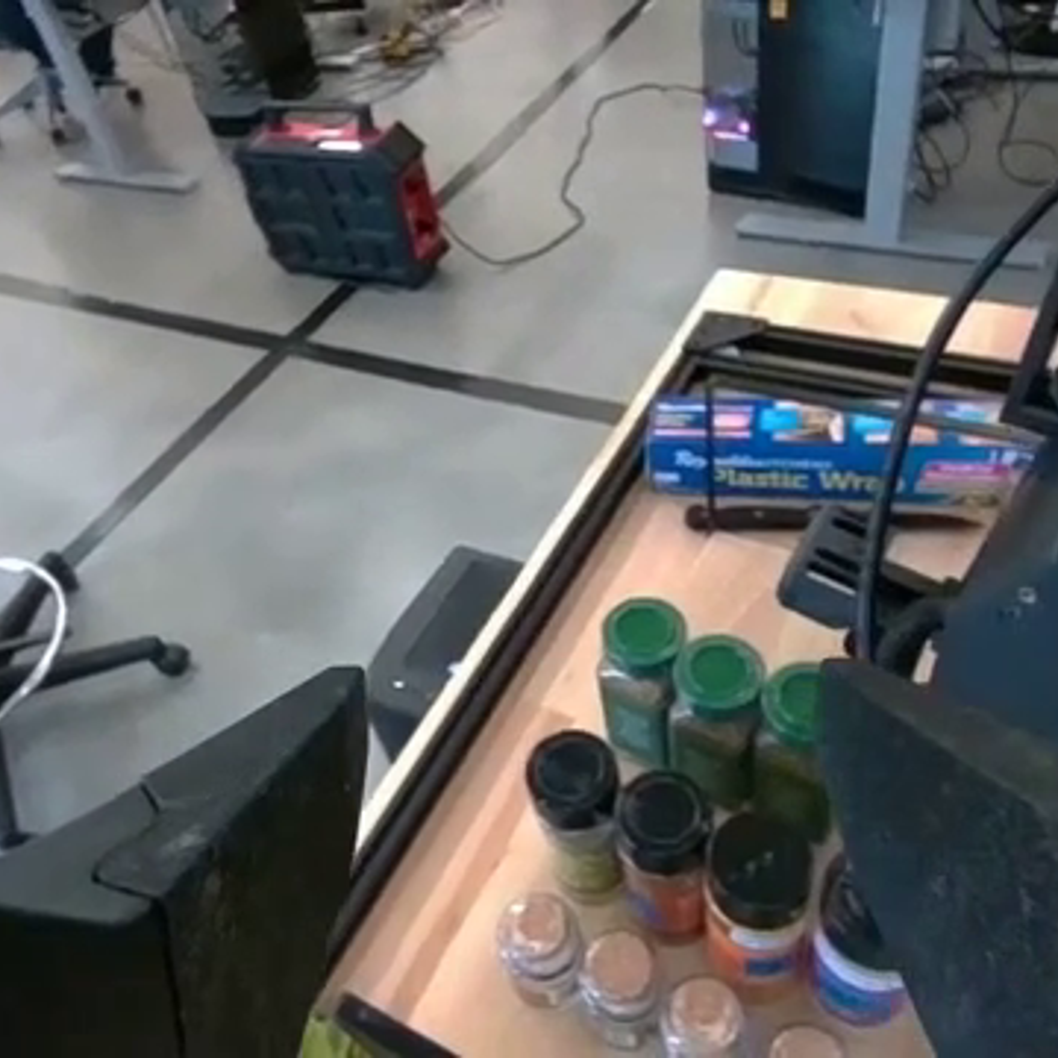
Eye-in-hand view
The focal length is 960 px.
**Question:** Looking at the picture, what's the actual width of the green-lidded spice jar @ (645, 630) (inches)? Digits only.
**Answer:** 1.6

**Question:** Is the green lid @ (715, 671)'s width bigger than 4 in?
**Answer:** no

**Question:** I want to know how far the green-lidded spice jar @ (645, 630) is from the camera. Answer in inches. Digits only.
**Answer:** 19.1

